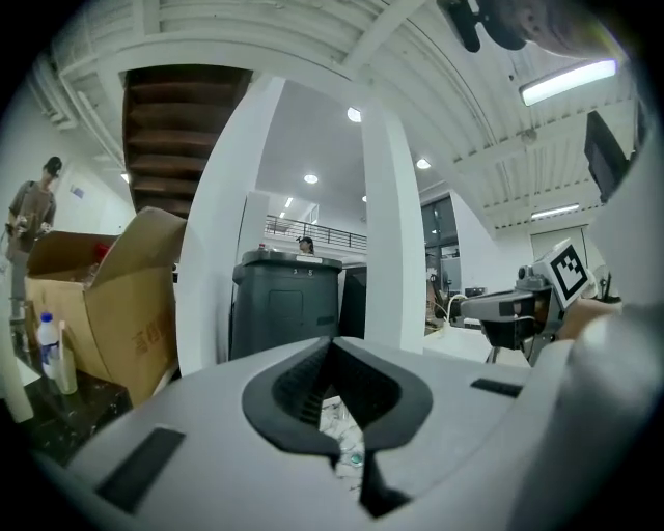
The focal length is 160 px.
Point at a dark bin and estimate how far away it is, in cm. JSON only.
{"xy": [286, 301], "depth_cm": 69.0}
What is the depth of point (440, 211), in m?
5.589
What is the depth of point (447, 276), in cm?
518.1
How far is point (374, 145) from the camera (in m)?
0.895
